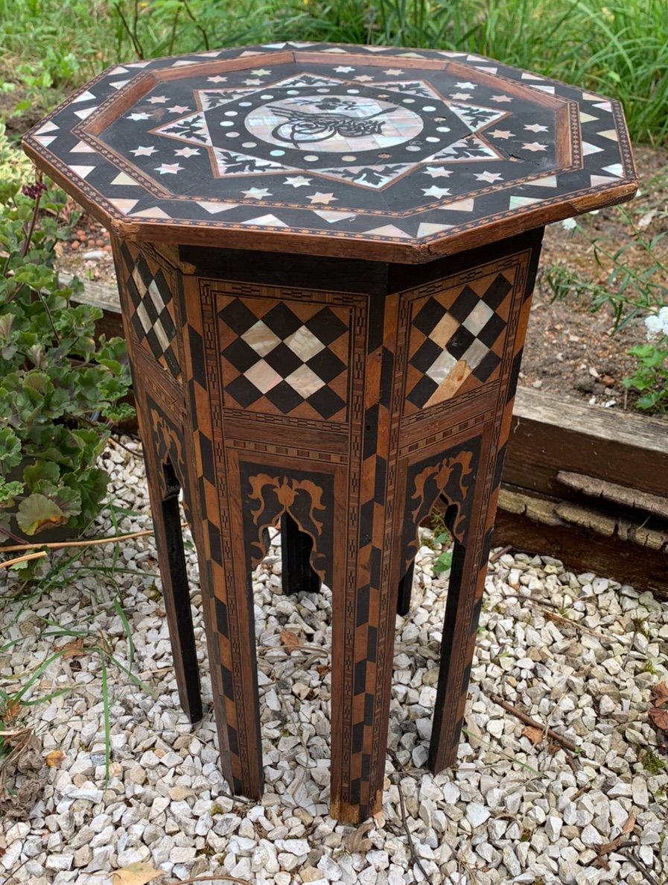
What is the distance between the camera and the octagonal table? 866 mm
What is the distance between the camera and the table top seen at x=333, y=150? 921 mm
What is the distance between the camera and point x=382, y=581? 978 mm
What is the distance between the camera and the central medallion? 971 mm
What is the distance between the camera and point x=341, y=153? 915 mm
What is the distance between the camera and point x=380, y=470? 919 mm
